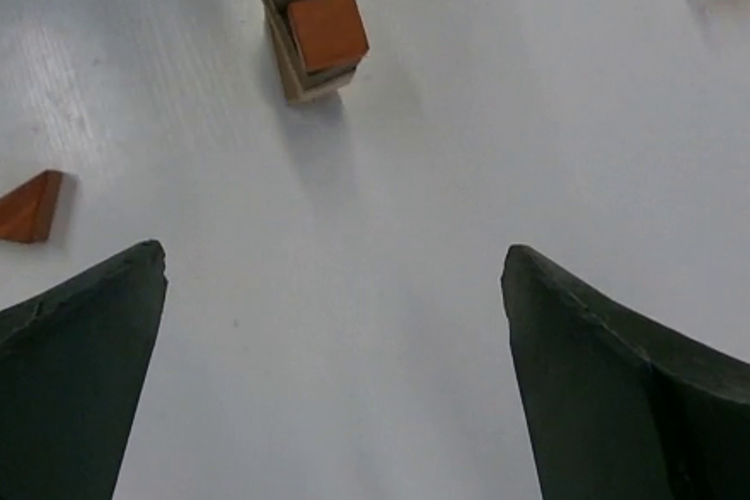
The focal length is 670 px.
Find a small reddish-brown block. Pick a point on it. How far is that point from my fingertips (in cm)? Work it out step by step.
Where the fingertips would meet: at (332, 259), depth ~ 14.9 cm
Small reddish-brown block: at (23, 214), depth ~ 36.3 cm
Ahead = object depth - fingertip depth = 36.3 - 14.9 = 21.4 cm
Right of the fingertips ~ -17.6 cm
Down from the fingertips ~ 0.3 cm
Total distance = sqrt(ahead**2 + right**2 + down**2) = sqrt(21.4**2 + (-17.6)**2 + 0.3**2) = 27.7 cm
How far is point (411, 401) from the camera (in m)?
0.41
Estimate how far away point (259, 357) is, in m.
0.40
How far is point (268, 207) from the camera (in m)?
0.41
